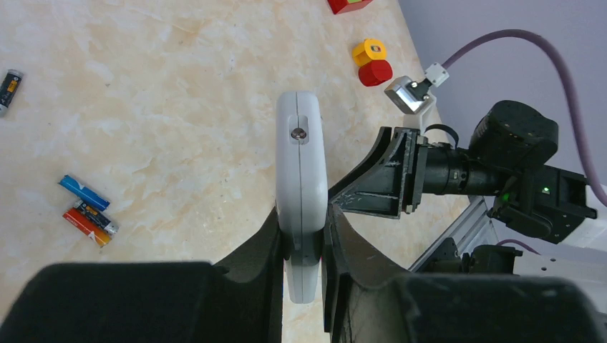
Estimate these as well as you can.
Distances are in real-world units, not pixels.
**Question:** Length of the straight line joining the spot at pixel (250, 259) and the spot at pixel (202, 176)? Roughly is fine. Tell me briefly.
**Answer:** roughly 29 cm

**Question:** Quick one: depth of the spot at pixel (250, 259)? Roughly is fine. Answer in a sentence.
**Answer:** I'd estimate 9 cm.

**Question:** what is distance of the spot at pixel (461, 135) to the camera
Roughly is fine. Tell me briefly.
**Answer:** Maybe 77 cm.

**Question:** Report the depth value at the spot at pixel (502, 124). Roughly is fine. Tell me briefly.
**Answer:** Depth: 30 cm.

**Question:** The spot at pixel (310, 38) is how far from the camera? Roughly is fine. Tell me briefly.
**Answer:** 51 cm or so.

**Question:** How far does the spot at pixel (458, 189) lie from the point of view of this shot? Roughly is fine. Tell me briefly.
**Answer:** Around 36 cm.

**Question:** How much farther into the scene does the spot at pixel (202, 176) lie than the spot at pixel (343, 248)? Roughly is fine. Answer in a sentence.
**Answer:** My estimate is 25 cm.

